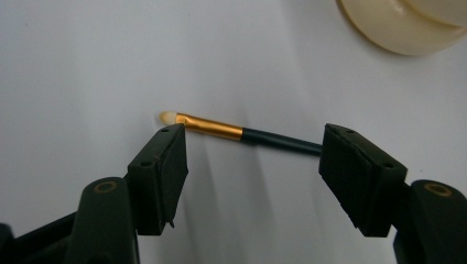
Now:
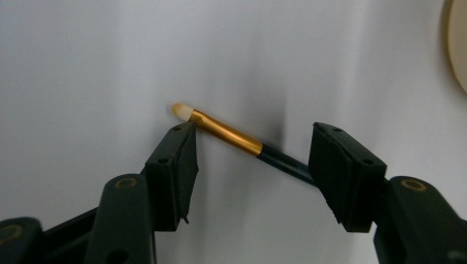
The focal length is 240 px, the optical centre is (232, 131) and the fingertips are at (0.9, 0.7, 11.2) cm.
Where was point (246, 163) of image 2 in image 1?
[241, 154]
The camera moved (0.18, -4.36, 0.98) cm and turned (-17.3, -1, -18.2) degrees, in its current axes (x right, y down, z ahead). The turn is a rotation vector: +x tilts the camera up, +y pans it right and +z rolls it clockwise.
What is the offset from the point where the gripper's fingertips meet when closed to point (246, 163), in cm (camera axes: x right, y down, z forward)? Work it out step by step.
Same point in image 1: (241, 154)
Lens distortion: small
Corrected for the turn = (241, 154) rotated by (17.3, 1, 18.2) degrees = (249, 84)
Disparity in y = 84 − 163 = -79 px
Pixels from centre = 84 − 131 = -47 px
Depth = (focal length × move down − pixels from centre × move ahead) ÷ disparity = (240 × (-4.36) − (-47) × 0.98) ÷ (-79) = (-1046.4 − (-46.06)) ÷ (-79) = -1000.34 ÷ (-79) = 12.7 cm
Right of the camera = (x − centre x) × depth ÷ focal length = (246 − 232) × 12.7 ÷ 240 = 0.7 cm
Down from the camera = (y − centre y) × depth ÷ focal length = (163 − 131) × 12.7 ÷ 240 = 1.7 cm
Offset = (right, down, depth) − fingertips = (0.7, 1.7, 12.7) − (0.9, 0.7, 11.2) = (-0.2, 1.0, 1.5) cm
Between the fingers? maybe
